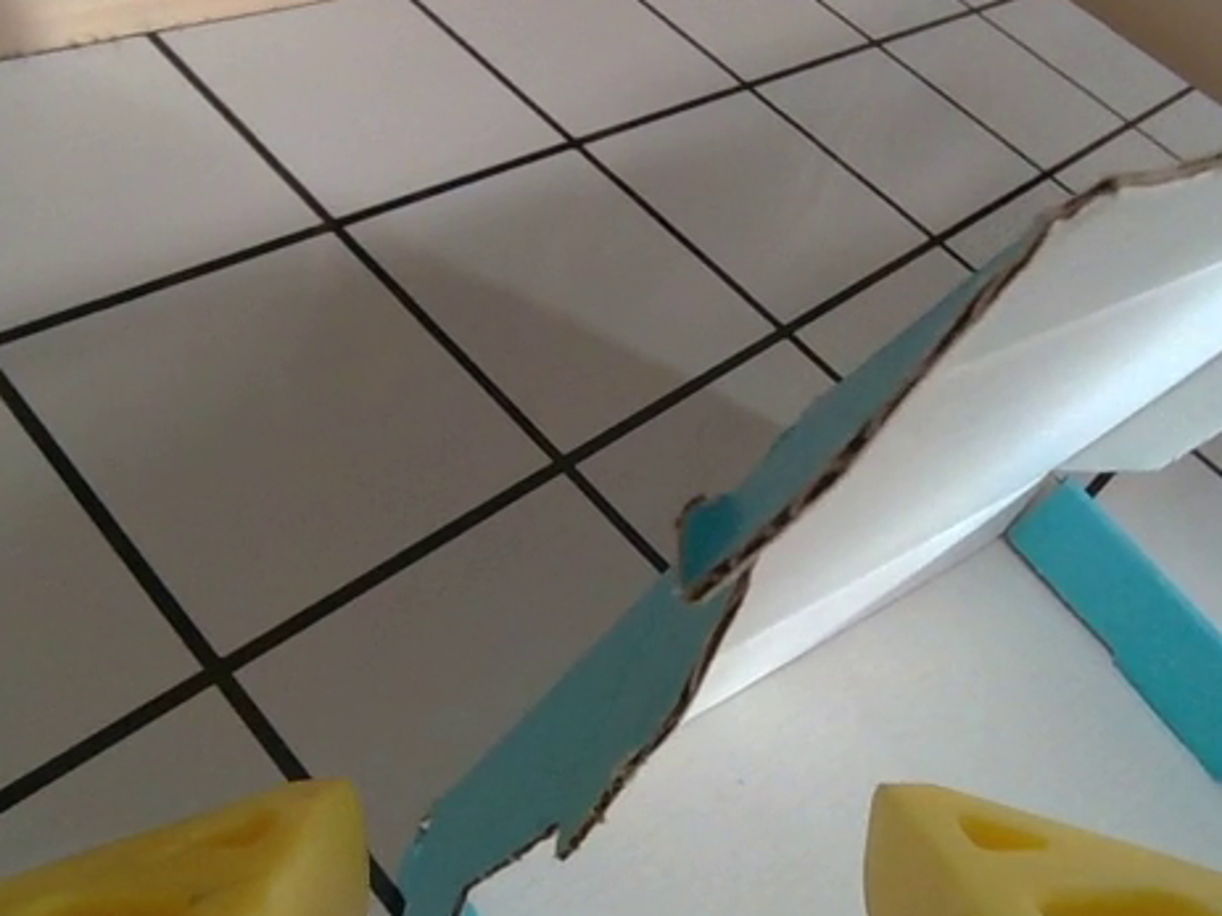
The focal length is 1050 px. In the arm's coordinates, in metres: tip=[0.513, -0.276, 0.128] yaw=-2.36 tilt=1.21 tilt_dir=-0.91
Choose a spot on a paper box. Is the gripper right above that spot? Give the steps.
Paper box: at (1035, 671)
Spot straight below the gripper: below the picture
Gap right in the picture ≈ 0.152 m
Gap up in the picture ≈ 0.104 m
Picture right, in the arm's axes = (cos(yaw), sin(yaw)) = (cos(-2.36), sin(-2.36)) = (-0.710, -0.704)
Picture up, in the arm's axes = (-sin(yaw), cos(yaw)) = (0.704, -0.710)
Move = gap right · picture right + gap up · picture up = 0.152 · (-0.710, -0.704) + 0.104 · (0.704, -0.710) = (-0.035, -0.181) m
Target = tip + move = (0.513, -0.276) + (-0.035, -0.181) = (0.478, -0.457) m
Length of the move = √((-0.035)² + (-0.181)²) = 0.184 m
Lined up (within 0.02 m)? 0.184 ≥ 0.02, so no
